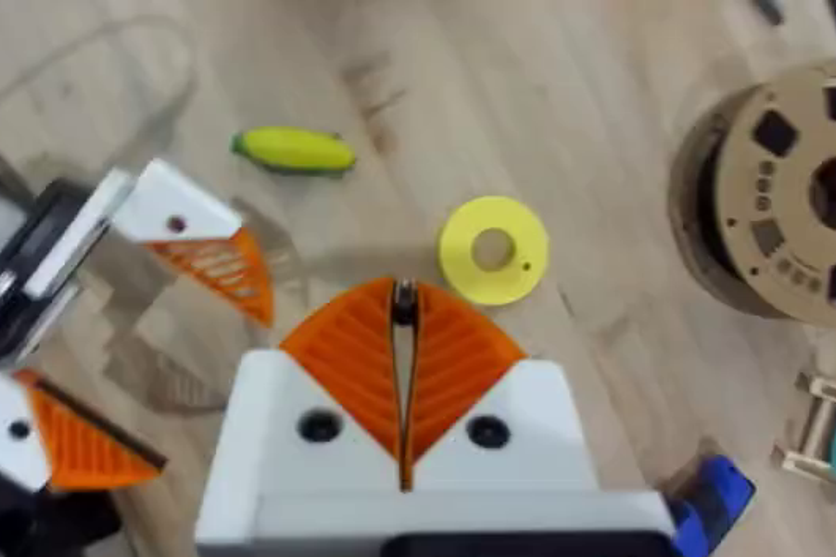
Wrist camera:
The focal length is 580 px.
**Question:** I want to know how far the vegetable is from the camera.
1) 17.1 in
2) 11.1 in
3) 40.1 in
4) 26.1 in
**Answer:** 1)

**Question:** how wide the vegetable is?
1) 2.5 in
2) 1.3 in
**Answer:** 2)

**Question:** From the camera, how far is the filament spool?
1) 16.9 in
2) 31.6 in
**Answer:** 1)

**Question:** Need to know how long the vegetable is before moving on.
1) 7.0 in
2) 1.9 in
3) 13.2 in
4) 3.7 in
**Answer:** 4)

